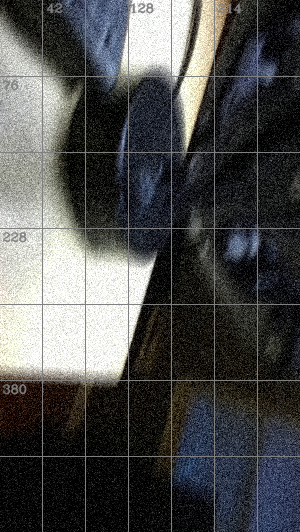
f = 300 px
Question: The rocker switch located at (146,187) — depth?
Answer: around 0.19 meters

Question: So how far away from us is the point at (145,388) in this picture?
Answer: around 2.19 meters

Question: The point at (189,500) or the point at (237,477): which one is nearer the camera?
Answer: the point at (189,500)

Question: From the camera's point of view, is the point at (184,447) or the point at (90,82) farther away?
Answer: the point at (184,447)

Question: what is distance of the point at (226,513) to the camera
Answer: around 1.93 meters

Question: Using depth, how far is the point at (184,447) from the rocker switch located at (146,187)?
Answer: around 2.28 meters

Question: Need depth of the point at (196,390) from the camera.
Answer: around 2.15 meters

